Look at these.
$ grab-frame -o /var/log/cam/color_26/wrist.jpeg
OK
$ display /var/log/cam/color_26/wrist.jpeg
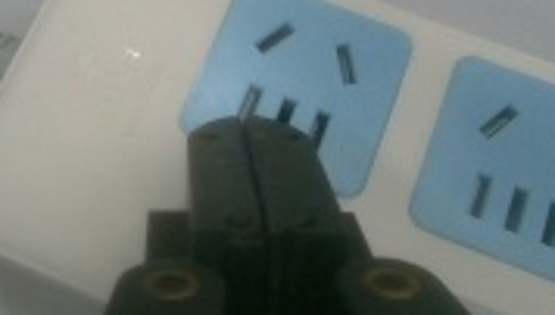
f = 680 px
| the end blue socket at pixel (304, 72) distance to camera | 4.9 in |
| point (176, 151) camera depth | 4.6 in |
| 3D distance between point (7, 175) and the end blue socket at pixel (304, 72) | 2.2 in |
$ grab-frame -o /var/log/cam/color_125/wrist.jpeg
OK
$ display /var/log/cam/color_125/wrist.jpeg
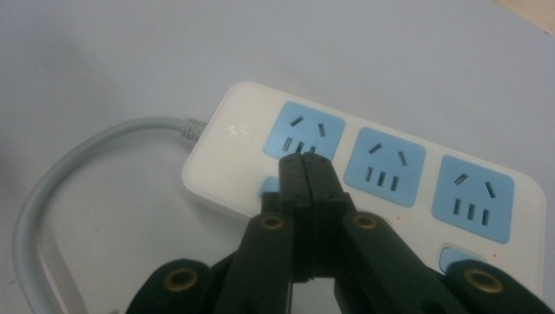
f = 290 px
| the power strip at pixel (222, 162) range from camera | 5.6 in |
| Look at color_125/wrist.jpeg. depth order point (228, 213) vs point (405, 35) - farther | point (405, 35) |
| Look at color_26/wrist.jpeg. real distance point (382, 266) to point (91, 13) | 3.0 in |
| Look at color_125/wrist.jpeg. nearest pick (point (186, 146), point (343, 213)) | point (343, 213) |
